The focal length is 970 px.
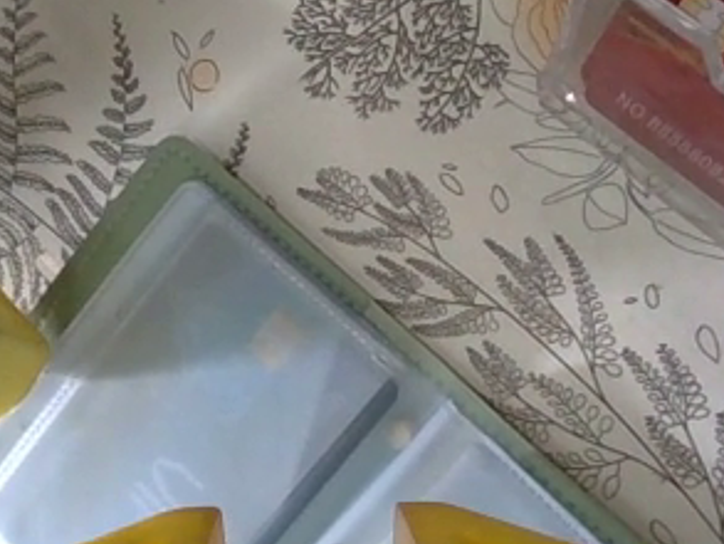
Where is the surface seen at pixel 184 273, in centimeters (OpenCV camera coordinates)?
(-3.8, 0.0, 20.5)

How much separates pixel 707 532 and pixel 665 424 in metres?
0.021

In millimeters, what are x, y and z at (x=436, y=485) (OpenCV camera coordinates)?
(14, 41, 191)

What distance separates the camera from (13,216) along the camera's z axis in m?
0.227

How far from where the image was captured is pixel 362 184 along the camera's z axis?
8.09 inches

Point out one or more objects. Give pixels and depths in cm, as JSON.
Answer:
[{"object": "pocket", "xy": [208, 396], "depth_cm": 20.2}]

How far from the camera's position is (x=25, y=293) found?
0.740 feet

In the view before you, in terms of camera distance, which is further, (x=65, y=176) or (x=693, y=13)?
(x=65, y=176)

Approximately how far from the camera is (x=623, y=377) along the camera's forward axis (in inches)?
7.54

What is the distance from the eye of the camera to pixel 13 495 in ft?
0.705

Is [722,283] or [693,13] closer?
[693,13]

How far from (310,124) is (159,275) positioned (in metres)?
0.046

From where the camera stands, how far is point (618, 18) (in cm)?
15.9

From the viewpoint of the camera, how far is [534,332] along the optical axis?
0.196 metres

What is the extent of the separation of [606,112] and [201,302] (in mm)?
90

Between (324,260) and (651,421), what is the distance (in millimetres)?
71

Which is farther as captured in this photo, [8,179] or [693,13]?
[8,179]

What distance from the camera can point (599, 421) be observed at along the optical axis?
0.632ft
